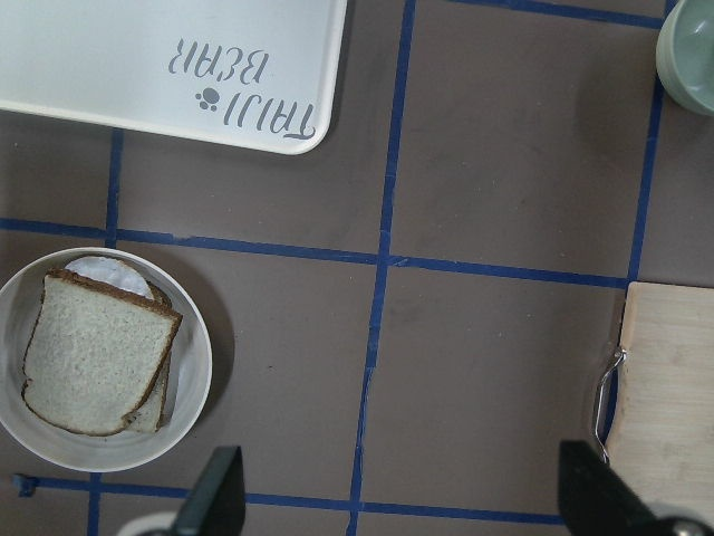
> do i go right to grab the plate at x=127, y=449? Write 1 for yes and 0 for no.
0
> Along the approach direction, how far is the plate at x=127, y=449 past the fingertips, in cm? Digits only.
29.6
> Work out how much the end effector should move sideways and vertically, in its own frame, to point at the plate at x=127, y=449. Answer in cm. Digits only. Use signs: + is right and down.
[-22.3, 14.0]
